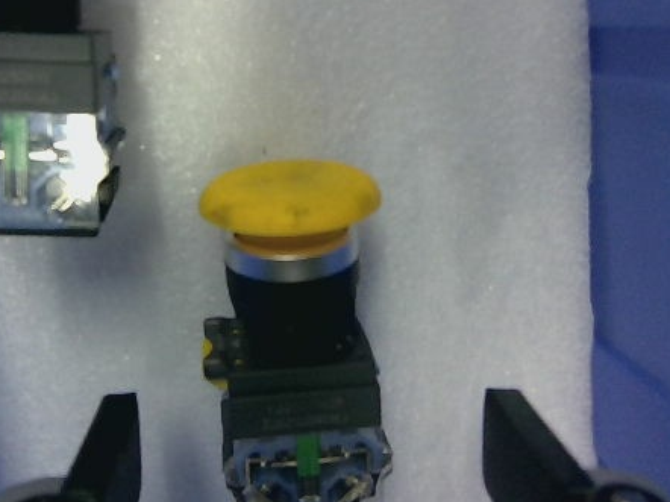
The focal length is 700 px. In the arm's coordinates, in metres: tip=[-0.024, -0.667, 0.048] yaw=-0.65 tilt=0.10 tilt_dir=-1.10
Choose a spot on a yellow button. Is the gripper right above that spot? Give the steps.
Yellow button: pixel (293, 319)
Where the gripper would land: (307, 420)
Error right in the picture ≈ -0.004 m
Error up in the picture ≈ 0.026 m
Picture right, in the arm's axes = (cos(yaw), sin(yaw)) = (cos(-0.65), sin(-0.65)) = (0.796, -0.605)
Picture up, in the arm's axes = (-sin(yaw), cos(yaw)) = (0.605, 0.796)
Move = error right × picture right + error up × picture up = -0.004 × (0.796, -0.605) + 0.026 × (0.605, 0.796) = (0.013, 0.023) m
Target = tip + move = (-0.024, -0.667) + (0.013, 0.023) = (-0.011, -0.644) m
Distance to move = √(0.013² + 0.023²) = 0.026 m
Lined up (within 0.02 m)? 0.026 ≥ 0.02, so no
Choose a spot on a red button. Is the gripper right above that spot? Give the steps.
Red button: pixel (18, 29)
Where the gripper would land: (307, 420)
Error right in the picture ≈ -0.056 m
Error up in the picture ≈ 0.089 m
Picture right, in the arm's axes = (cos(yaw), sin(yaw)) = (cos(-0.65), sin(-0.65)) = (0.796, -0.605)
Picture up, in the arm's axes = (-sin(yaw), cos(yaw)) = (0.605, 0.796)
Move = error right × picture right + error up × picture up = -0.056 × (0.796, -0.605) + 0.089 × (0.605, 0.796) = (0.009, 0.105) m
Target = tip + move = (-0.024, -0.667) + (0.009, 0.105) = (-0.015, -0.562) m
Distance to move = √(0.009² + 0.105²) = 0.105 m
Lined up (within 0.02 m)? 0.105 ≥ 0.02, so no
